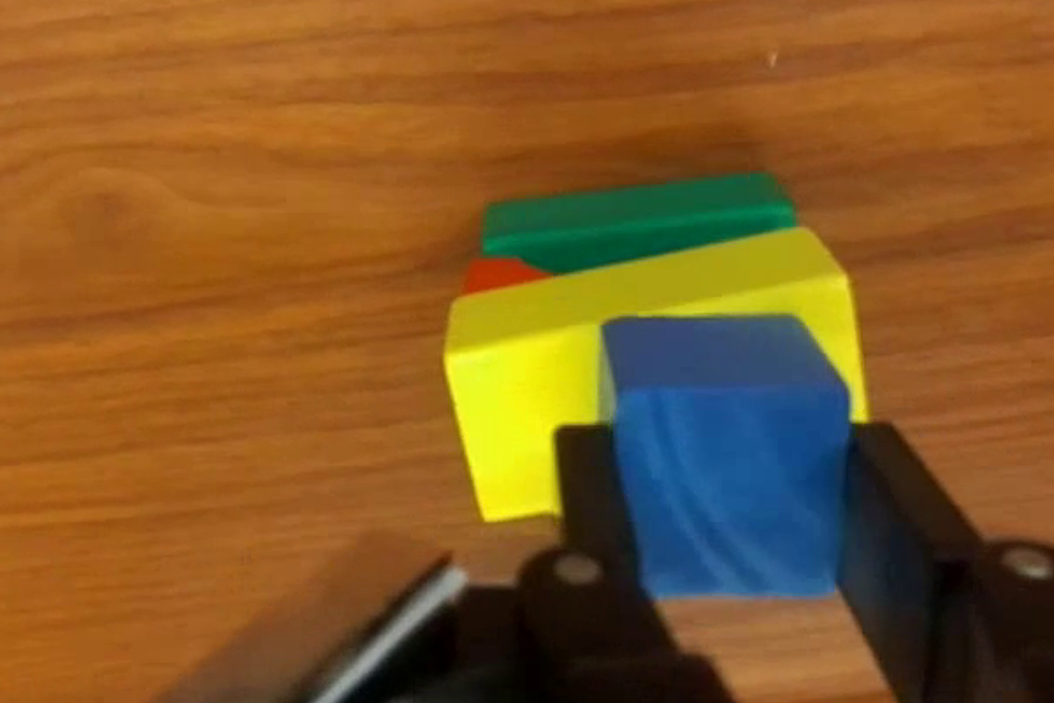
Side to side, the width of the blue block is about 1.1 in.
In camera coordinates, the blue block has a depth of 6.3 in.
